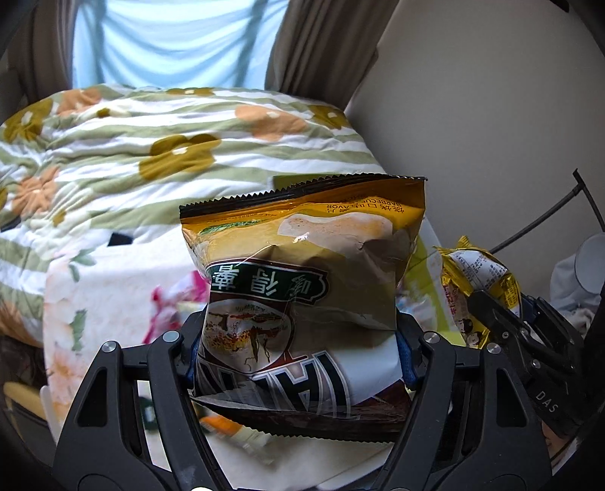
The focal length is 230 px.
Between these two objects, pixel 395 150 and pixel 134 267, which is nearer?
pixel 134 267

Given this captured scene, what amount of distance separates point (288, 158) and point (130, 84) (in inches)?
41.58

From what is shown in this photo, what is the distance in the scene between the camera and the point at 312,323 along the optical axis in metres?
0.072

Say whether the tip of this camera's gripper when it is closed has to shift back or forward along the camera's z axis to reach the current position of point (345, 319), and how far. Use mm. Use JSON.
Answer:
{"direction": "back", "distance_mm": 57}

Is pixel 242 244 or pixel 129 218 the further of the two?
pixel 129 218

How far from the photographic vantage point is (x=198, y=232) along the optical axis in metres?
0.092

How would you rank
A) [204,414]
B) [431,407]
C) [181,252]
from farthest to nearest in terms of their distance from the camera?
[181,252] > [204,414] > [431,407]

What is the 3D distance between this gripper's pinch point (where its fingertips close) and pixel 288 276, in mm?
65

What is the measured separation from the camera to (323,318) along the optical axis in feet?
0.238

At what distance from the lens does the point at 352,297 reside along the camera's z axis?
0.073 metres

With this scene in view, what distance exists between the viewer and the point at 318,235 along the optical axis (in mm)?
73

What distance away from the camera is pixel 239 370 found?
0.063m

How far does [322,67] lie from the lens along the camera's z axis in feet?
3.537

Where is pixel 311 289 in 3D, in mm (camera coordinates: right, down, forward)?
(2, 18, 70)

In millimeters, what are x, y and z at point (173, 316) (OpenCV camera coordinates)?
(-159, 103, 241)

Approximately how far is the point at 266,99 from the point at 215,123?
378 mm

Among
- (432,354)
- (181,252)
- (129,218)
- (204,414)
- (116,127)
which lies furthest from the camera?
(116,127)

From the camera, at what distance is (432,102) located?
2.396 ft

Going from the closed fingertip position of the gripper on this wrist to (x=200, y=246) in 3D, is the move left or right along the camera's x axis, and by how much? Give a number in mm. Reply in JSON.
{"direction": "left", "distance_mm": 41}

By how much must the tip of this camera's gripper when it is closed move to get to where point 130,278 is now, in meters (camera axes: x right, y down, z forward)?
(-0.264, 0.035, 0.150)

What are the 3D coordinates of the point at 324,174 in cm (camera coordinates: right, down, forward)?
(7.8, -20.9, 81.5)

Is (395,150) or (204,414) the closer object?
(204,414)

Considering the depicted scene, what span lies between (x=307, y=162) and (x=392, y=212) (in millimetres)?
805

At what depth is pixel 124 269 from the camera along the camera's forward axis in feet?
0.928

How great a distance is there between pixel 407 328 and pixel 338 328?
0.097 feet

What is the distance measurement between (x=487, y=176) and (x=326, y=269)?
32.01 inches
